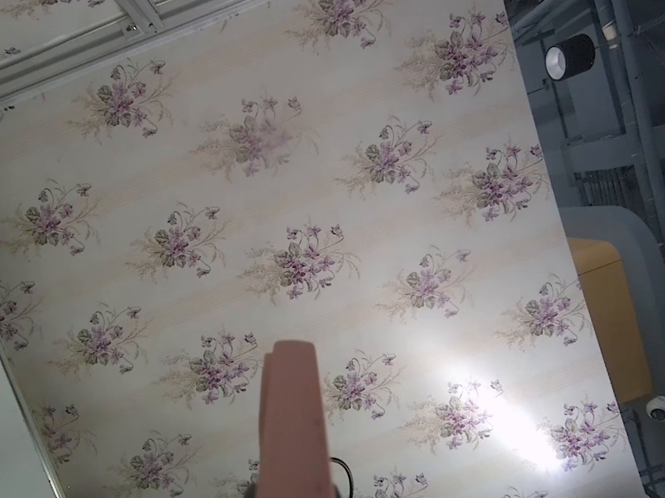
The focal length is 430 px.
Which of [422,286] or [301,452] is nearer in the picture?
[301,452]

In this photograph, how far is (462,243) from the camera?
0.770 m

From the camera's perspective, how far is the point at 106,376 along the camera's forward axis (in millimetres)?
716

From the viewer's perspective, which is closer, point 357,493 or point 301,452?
point 301,452

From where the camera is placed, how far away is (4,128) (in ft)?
2.161

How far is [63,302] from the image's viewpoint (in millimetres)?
696

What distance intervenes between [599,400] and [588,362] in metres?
0.070

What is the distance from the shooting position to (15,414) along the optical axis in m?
0.599

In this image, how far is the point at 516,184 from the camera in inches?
30.38

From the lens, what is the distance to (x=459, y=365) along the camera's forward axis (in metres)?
0.786

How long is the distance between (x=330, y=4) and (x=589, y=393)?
776 mm

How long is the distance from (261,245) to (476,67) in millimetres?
454

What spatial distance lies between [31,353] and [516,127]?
0.911 meters

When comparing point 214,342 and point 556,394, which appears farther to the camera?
point 556,394

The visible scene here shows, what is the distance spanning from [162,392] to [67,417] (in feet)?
0.572

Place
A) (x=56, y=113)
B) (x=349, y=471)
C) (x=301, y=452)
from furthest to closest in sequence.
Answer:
(x=349, y=471) → (x=56, y=113) → (x=301, y=452)

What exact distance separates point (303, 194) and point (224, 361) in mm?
307

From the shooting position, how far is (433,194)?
75.7cm

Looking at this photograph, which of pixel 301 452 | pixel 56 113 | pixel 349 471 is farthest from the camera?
pixel 349 471

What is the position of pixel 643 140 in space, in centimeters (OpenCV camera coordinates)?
(147.1, -48.0, 221.6)

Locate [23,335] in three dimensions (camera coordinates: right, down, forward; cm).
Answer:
(-53.9, 14.1, 69.1)

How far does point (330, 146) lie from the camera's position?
28.68 inches

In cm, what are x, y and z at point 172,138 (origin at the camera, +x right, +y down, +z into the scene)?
(-26.9, -17.2, 69.5)
